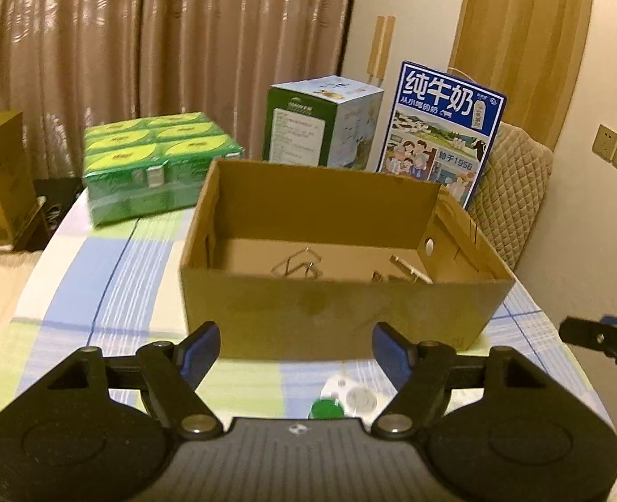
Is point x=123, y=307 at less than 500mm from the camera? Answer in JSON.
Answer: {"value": true}
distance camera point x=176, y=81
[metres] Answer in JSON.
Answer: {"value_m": 1.219}
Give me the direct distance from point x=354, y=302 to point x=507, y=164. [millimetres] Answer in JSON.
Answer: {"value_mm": 737}
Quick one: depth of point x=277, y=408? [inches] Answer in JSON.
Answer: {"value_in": 11.8}
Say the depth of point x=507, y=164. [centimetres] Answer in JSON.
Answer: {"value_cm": 76.1}
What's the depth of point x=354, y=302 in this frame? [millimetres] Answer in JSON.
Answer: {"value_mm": 289}
